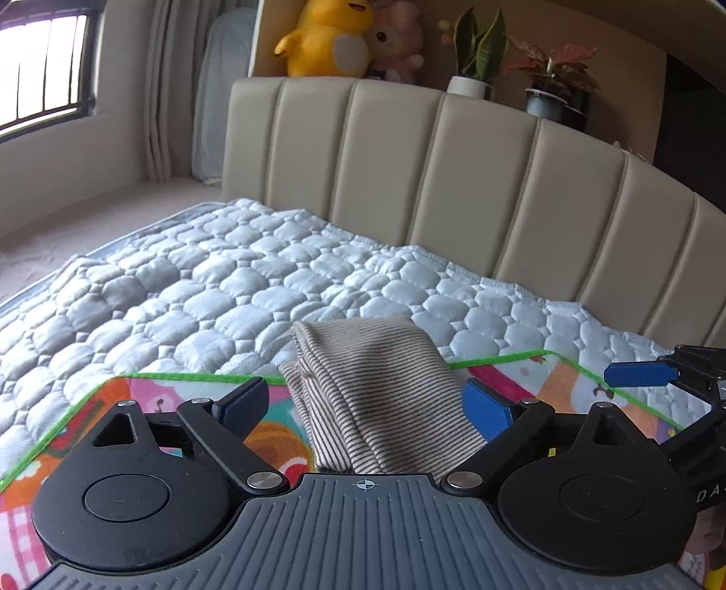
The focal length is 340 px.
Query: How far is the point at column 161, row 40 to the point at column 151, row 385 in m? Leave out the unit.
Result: 1.517
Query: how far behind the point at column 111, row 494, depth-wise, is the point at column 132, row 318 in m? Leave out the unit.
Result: 0.362
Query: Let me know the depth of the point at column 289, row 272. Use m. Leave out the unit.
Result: 0.558
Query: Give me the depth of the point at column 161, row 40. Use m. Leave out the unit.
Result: 0.944
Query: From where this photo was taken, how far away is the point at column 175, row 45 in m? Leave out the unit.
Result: 1.028
